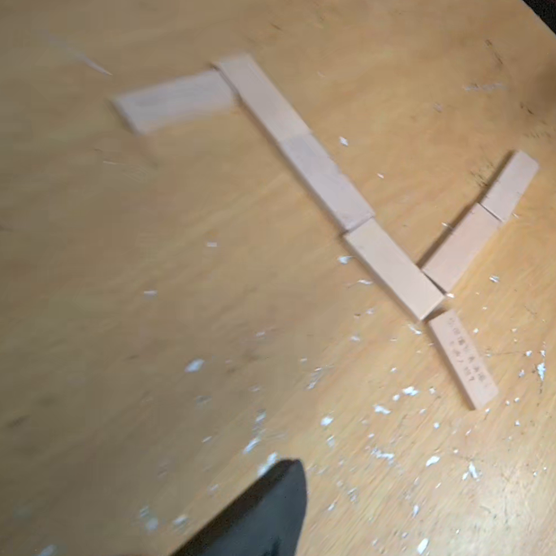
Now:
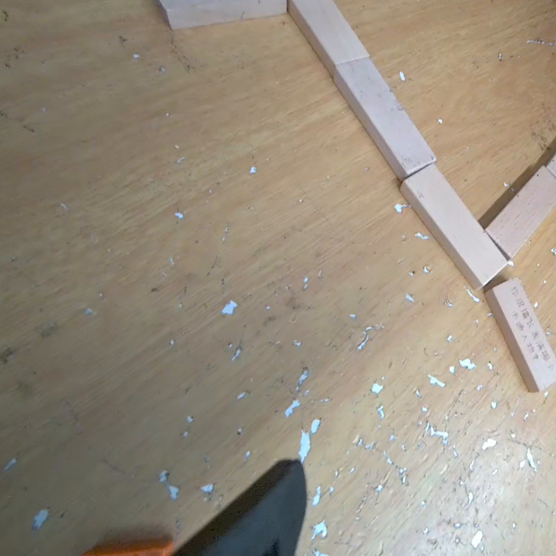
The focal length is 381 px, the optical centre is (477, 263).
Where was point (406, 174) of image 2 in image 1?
[346, 230]
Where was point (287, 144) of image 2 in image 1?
[241, 218]
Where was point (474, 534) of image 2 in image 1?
[419, 542]
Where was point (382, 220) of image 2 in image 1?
[328, 272]
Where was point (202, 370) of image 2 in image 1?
[173, 420]
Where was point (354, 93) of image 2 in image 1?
[297, 165]
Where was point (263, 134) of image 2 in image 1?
[220, 213]
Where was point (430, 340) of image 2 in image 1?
[375, 373]
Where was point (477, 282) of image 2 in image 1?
[415, 317]
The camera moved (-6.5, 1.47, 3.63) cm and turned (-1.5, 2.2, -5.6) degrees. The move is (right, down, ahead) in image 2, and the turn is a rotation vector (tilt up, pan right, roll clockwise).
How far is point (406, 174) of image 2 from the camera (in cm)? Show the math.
Match in image 1: (346, 230)
Lens distortion: small, but non-square pixels can throw off triangulation
Depth ~ 27.1 cm
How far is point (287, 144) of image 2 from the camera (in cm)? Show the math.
Match in image 1: (241, 218)
Lens distortion: small, but non-square pixels can throw off triangulation
Depth ~ 25.1 cm
